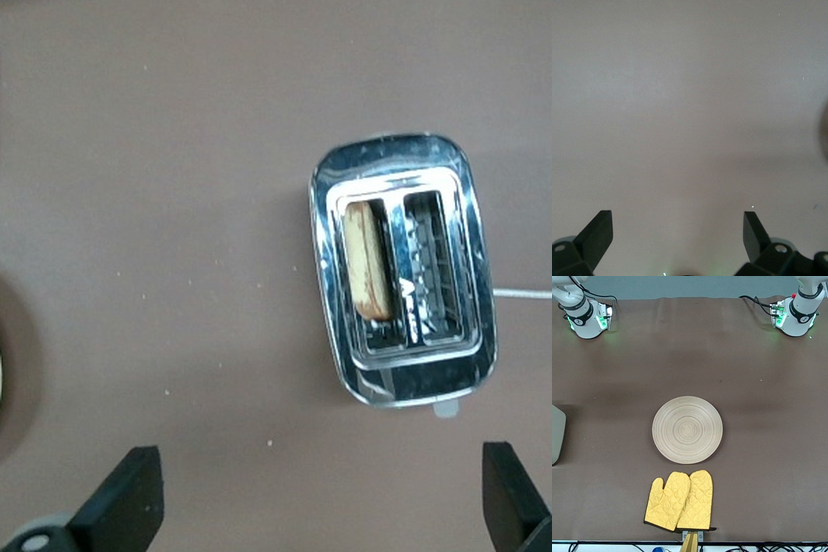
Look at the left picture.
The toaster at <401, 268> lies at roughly 49.0 centimetres from the camera.
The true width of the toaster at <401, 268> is 15.6 centimetres.
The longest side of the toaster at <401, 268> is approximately 24.7 centimetres.
